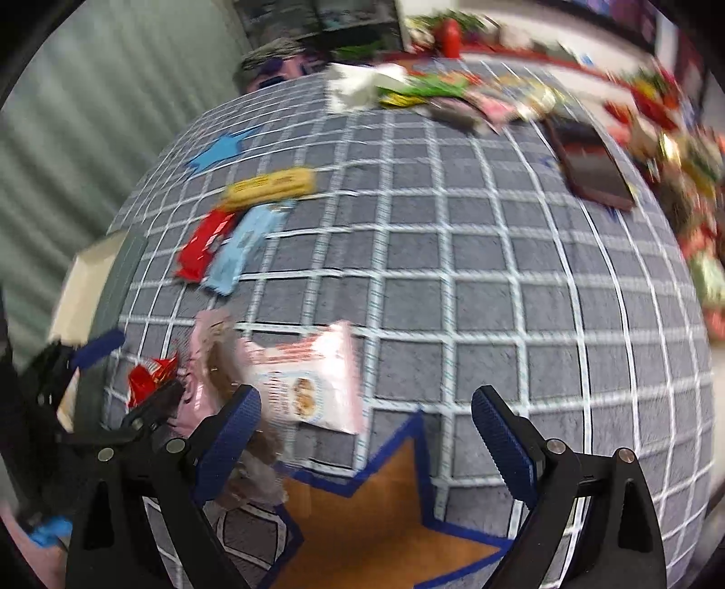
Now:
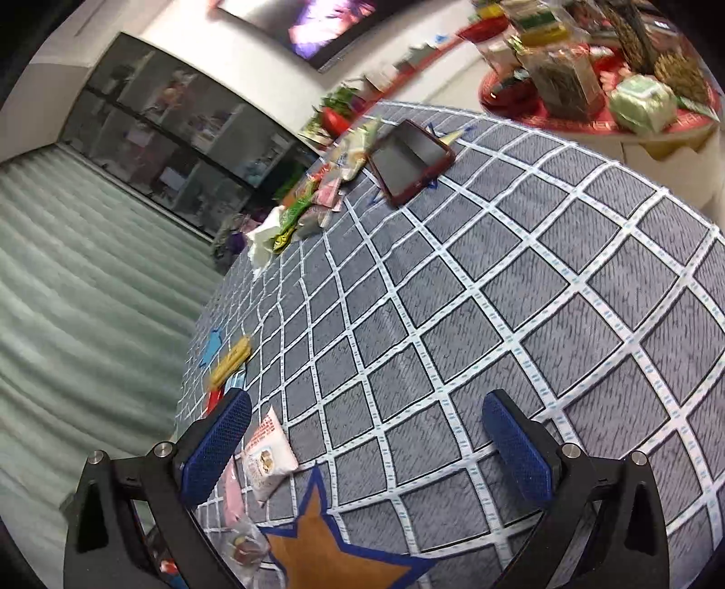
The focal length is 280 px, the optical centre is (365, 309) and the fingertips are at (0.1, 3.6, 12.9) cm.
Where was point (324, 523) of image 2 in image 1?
[415, 492]
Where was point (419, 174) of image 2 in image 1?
[610, 193]
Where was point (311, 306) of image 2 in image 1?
[448, 203]
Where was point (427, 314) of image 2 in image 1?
[595, 328]
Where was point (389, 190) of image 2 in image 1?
[570, 172]
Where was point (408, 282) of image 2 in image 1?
[589, 288]
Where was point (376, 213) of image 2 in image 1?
[553, 180]
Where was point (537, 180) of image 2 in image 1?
[676, 296]
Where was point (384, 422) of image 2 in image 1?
[531, 404]
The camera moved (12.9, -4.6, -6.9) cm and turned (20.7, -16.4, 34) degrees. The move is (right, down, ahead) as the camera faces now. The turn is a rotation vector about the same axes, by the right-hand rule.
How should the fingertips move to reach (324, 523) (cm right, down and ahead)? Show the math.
Match in image 1: (415, 492)
Lens distortion: too large to triangulate
Depth ≈ 13.3 cm
Right of the camera ≈ -2.5 cm
Down from the camera ≈ 13.1 cm
Offset = (right, down, depth) − fingertips = (-2.5, 13.1, 13.3) − (0.1, 3.6, 12.9) = (-2.6, 9.5, 0.4) cm
Is that point where the fingertips would close? no
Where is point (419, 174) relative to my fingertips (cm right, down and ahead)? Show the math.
Match in image 1: (610, 193)
Lens distortion: too large to triangulate
Depth ≈ 21.9 cm
Right of the camera ≈ 4.7 cm
Down from the camera ≈ -11.6 cm
Offset = (right, down, depth) − fingertips = (4.7, -11.6, 21.9) − (0.1, 3.6, 12.9) = (4.6, -15.2, 9.0) cm
Is that point where the fingertips would close? no
